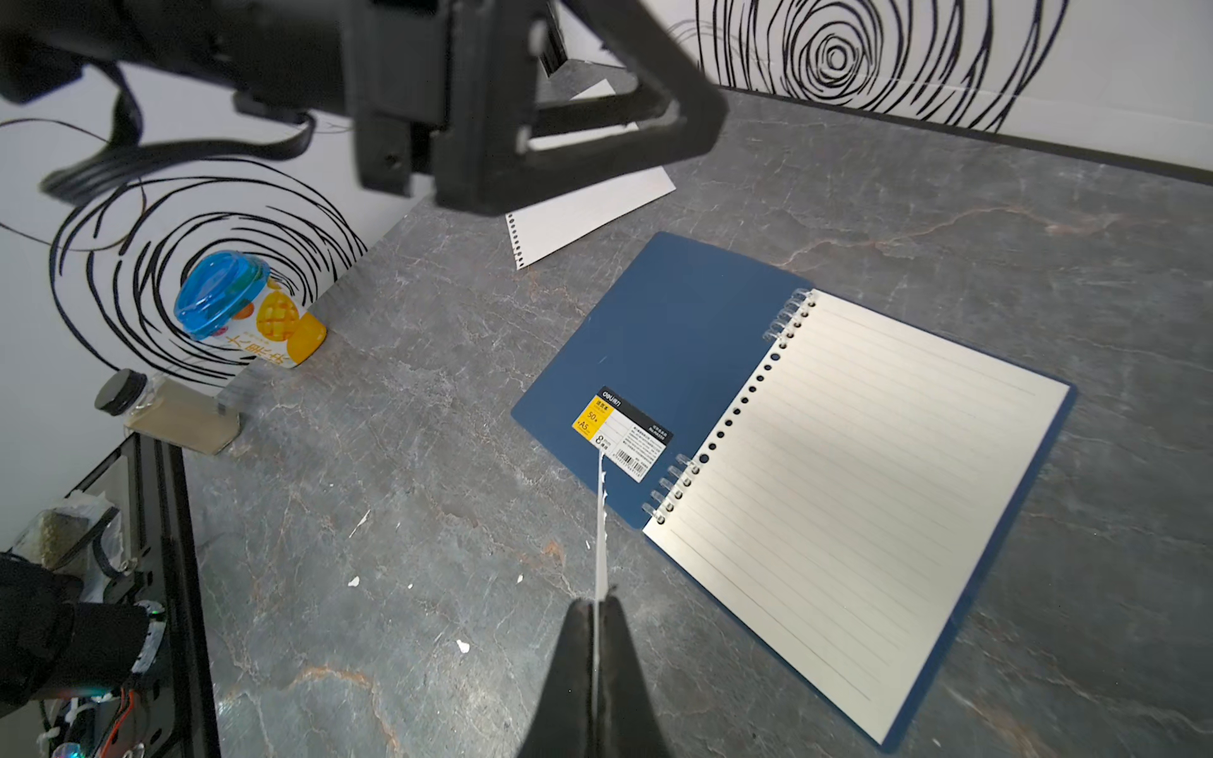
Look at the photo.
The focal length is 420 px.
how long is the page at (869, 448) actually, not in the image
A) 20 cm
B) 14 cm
A) 20 cm
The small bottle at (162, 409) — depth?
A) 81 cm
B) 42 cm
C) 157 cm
B) 42 cm
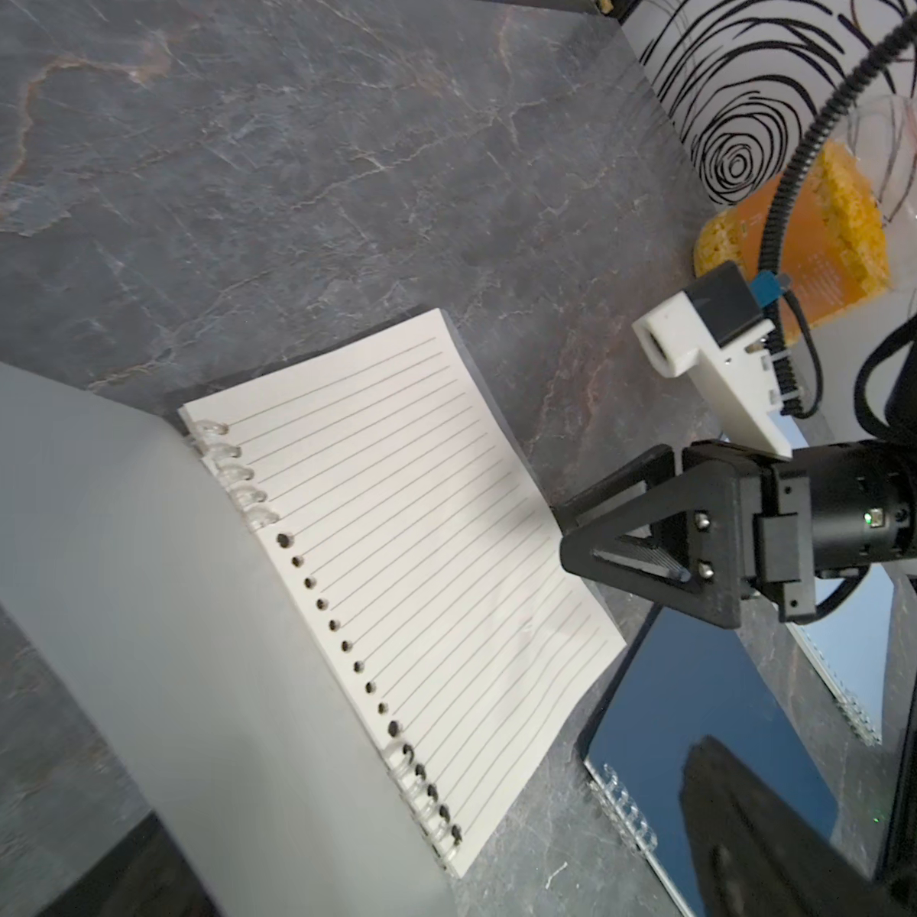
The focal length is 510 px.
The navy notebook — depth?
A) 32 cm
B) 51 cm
A) 32 cm
